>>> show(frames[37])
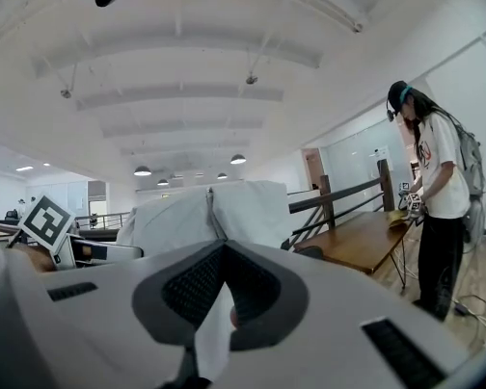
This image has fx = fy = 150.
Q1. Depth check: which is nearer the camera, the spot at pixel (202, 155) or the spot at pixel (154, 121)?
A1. the spot at pixel (154, 121)

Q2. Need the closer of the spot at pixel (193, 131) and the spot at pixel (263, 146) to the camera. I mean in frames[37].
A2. the spot at pixel (193, 131)

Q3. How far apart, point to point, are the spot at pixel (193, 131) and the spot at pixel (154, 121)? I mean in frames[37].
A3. 1.25m

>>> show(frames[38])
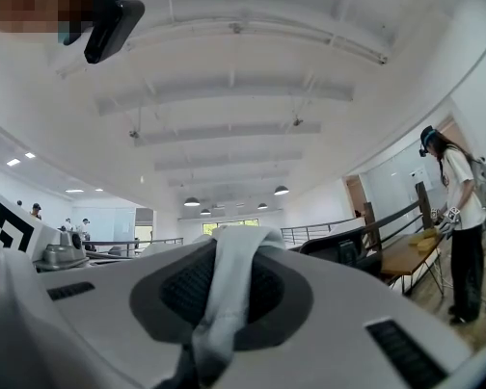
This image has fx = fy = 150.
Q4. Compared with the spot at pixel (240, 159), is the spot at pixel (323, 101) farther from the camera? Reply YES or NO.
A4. NO

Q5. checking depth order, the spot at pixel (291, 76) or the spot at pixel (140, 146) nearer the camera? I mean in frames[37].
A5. the spot at pixel (291, 76)

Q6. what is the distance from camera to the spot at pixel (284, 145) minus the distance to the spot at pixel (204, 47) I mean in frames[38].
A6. 3.18m

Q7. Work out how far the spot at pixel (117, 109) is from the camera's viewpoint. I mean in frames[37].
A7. 2.44m

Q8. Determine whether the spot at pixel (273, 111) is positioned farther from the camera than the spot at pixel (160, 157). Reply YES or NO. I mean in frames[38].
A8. NO

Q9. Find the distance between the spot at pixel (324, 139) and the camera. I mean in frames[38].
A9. 3.89m

